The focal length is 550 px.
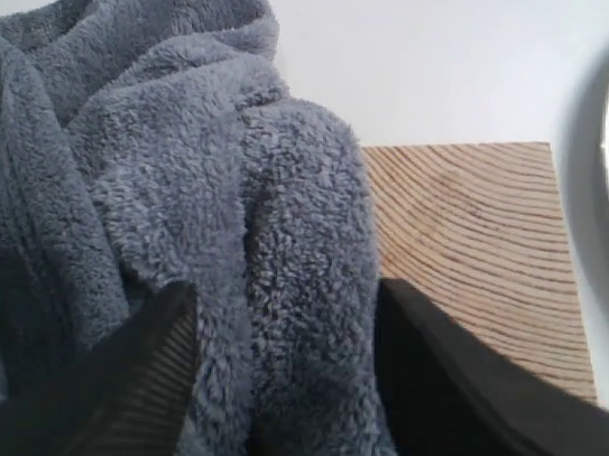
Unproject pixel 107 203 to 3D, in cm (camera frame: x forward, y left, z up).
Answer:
(14.8, 5.4, 0.7)

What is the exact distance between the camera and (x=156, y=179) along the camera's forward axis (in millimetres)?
146

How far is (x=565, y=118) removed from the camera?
0.851 feet

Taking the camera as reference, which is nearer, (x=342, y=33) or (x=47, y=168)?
(x=47, y=168)

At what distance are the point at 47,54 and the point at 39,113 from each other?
6.4 cm

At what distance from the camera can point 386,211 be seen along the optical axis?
16.1 cm

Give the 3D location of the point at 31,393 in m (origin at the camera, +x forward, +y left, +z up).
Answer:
(0.071, 0.035, -0.021)

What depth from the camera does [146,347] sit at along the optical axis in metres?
0.085

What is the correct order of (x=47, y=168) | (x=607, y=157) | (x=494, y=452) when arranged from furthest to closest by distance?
(x=607, y=157)
(x=47, y=168)
(x=494, y=452)

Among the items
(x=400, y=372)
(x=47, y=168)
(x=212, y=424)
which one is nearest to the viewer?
(x=400, y=372)

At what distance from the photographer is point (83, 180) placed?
159 millimetres

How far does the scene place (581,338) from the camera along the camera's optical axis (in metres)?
0.153

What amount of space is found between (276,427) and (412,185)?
7.7 centimetres

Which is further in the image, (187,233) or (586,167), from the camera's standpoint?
(586,167)

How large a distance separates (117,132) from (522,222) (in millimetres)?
125

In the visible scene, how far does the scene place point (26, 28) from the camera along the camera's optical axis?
232mm

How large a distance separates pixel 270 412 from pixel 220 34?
0.153 meters

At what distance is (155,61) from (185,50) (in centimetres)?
1.2

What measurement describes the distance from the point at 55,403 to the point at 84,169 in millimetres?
113

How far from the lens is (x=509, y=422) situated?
2.62 inches

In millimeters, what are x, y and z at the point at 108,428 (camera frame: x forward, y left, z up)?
(64, 22, -23)

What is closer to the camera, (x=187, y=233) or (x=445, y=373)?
(x=445, y=373)

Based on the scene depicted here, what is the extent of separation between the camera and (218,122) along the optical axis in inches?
6.02
